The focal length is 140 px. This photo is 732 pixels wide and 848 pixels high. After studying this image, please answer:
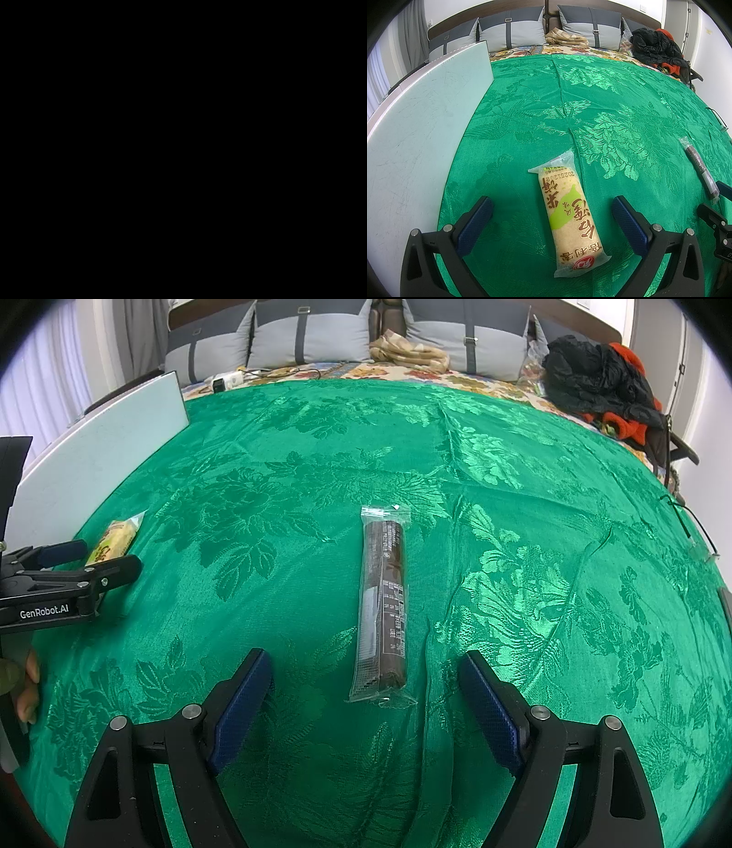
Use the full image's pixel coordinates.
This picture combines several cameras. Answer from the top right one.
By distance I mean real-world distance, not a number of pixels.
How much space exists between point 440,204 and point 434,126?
82mm

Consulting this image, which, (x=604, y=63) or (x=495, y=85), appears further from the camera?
(x=604, y=63)

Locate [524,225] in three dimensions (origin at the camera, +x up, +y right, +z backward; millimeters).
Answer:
(-55, -22, -103)

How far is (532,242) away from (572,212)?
4.0 cm

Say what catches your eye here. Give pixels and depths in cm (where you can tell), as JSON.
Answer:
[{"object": "rice-cake packet", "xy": [569, 216], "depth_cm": 9.1}, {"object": "white board", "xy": [423, 119]}]

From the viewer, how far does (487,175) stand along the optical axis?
0.13m

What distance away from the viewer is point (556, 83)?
0.24 metres

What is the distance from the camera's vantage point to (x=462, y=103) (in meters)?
0.16

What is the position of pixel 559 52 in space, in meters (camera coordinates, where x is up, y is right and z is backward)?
(0.631, 0.051, -0.684)

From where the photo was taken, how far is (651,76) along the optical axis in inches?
13.33

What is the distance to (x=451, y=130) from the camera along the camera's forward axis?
13.7 cm

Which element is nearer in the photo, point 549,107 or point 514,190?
point 514,190

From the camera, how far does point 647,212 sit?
10.3 cm

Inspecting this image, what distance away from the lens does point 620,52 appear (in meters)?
0.88

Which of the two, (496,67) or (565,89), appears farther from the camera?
(496,67)

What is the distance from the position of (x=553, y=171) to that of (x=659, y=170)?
0.13m

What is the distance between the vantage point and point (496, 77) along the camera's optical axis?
0.28 m

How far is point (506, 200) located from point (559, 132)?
0.311 ft
